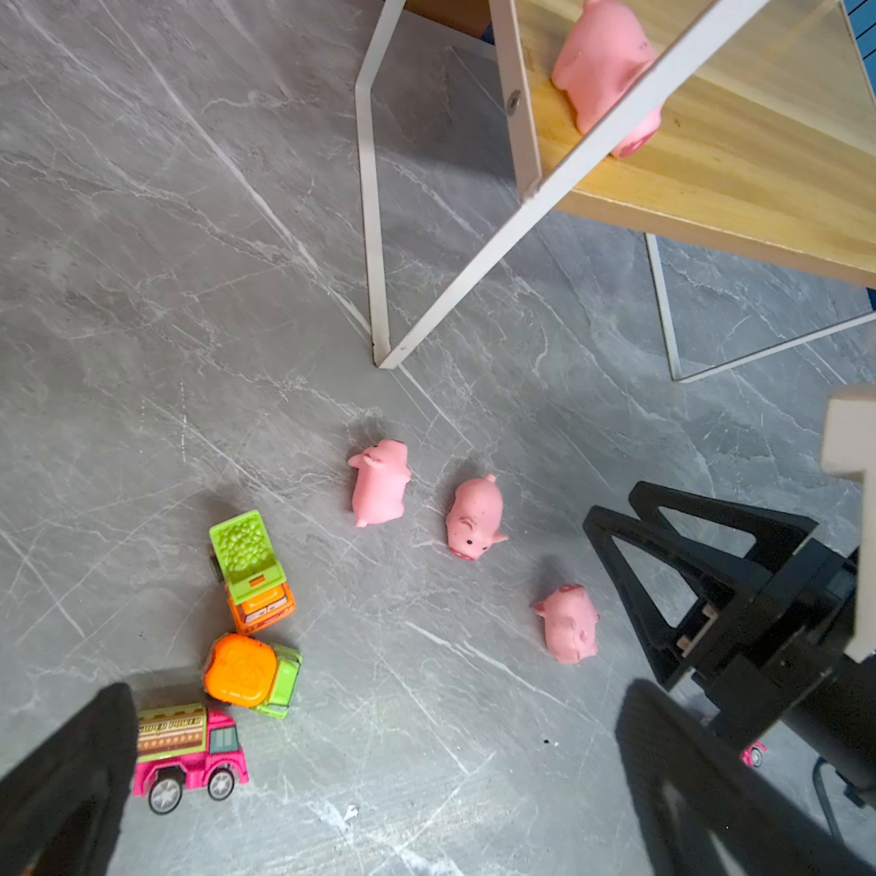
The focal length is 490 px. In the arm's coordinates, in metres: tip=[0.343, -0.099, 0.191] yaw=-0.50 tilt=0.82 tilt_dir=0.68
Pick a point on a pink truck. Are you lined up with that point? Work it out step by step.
Pink truck: pixel (187, 737)
Spot straight below the gripper: (253, 637)
Offset right in the image ≈ -0.024 m
Offset up in the image ≈ -0.037 m
Image right, in the arm's axes = (cos(yaw), sin(yaw)) = (cos(-0.50), sin(-0.50)) = (0.878, -0.479)
Image up, in the arm's axes = (-sin(yaw), cos(yaw)) = (0.479, 0.878)
Move = offset right × image right + offset up × image up = -0.024 × (0.878, -0.479) + (-0.037) × (0.479, 0.878) = (-0.039, -0.021) m
Target = tip + move = (0.343, -0.099) + (-0.039, -0.021) = (0.304, -0.120) m
Length of the move = √((-0.039)² + (-0.021)²) = 0.044 m
Lined up (within 0.02 m)? 0.044 ≥ 0.02, so no
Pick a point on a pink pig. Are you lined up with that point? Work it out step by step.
Pink pig: pixel (567, 612)
Spot straight below the gripper: (253, 637)
Offset right in the image ≈ 0.188 m
Offset up in the image ≈ 0.005 m
Image right, in the arm's axes = (cos(yaw), sin(yaw)) = (cos(-0.50), sin(-0.50)) = (0.878, -0.479)
Image up, in the arm's axes = (-sin(yaw), cos(yaw)) = (0.479, 0.878)
Move = offset right × image right + offset up × image up = 0.188 × (0.878, -0.479) + 0.005 × (0.479, 0.878) = (0.167, -0.086) m
Target = tip + move = (0.343, -0.099) + (0.167, -0.086) = (0.510, -0.185) m
Length of the move = √(0.167² + (-0.086)²) = 0.188 m
Lined up (within 0.02 m)? 0.188 ≥ 0.02, so no
